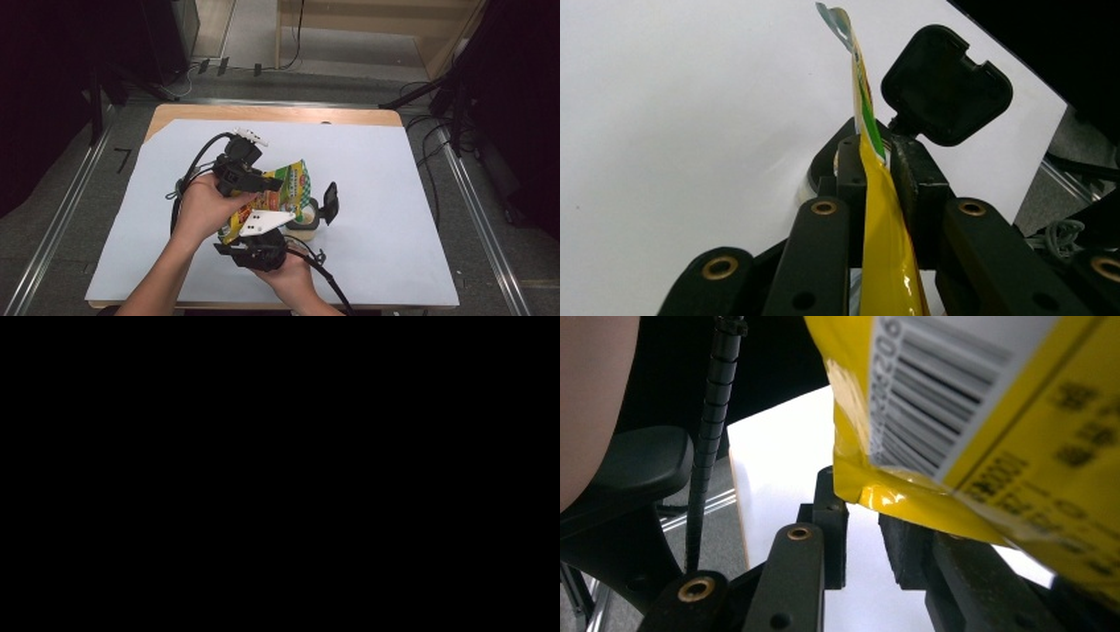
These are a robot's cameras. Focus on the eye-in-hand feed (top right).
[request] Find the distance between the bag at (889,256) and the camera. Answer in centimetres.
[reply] 7.6
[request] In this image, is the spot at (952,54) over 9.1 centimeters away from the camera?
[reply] yes
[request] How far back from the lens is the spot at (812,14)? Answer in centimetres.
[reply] 36.1
